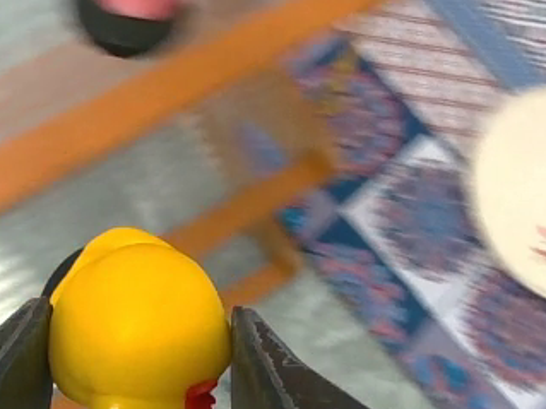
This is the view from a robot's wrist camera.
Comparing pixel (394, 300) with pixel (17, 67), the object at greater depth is pixel (394, 300).
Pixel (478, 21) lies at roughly 683 millimetres from the camera.
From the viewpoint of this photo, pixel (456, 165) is 629 millimetres away.
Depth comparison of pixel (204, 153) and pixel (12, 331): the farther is pixel (204, 153).
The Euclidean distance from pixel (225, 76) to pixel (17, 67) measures 78 millimetres.
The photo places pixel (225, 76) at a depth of 256 millimetres.
